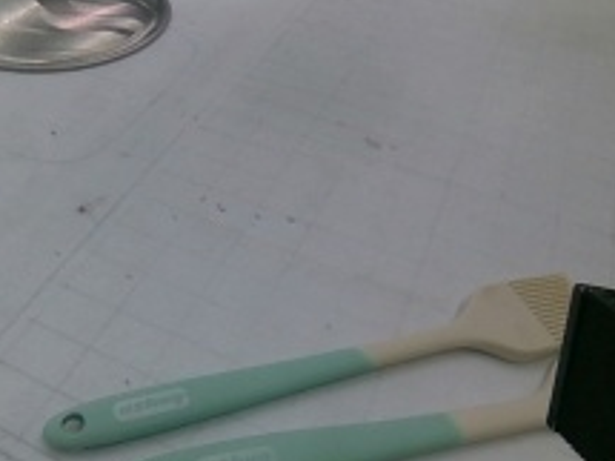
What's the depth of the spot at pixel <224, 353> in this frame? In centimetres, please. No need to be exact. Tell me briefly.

The camera is separated from the spot at pixel <224, 353> by 21 centimetres.

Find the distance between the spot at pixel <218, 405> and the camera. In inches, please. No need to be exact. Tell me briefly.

From the lens, the spot at pixel <218, 405> is about 8 inches away.

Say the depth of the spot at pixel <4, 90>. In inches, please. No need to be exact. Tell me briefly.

Measured from the camera, the spot at pixel <4, 90> is 12 inches away.

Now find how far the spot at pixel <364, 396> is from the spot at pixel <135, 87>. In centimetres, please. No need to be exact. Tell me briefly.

Between the spot at pixel <135, 87> and the spot at pixel <364, 396>, the distance is 21 centimetres.

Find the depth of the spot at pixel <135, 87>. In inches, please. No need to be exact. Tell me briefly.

The range from the camera to the spot at pixel <135, 87> is 13 inches.

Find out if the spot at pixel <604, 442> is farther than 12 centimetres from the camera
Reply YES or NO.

NO

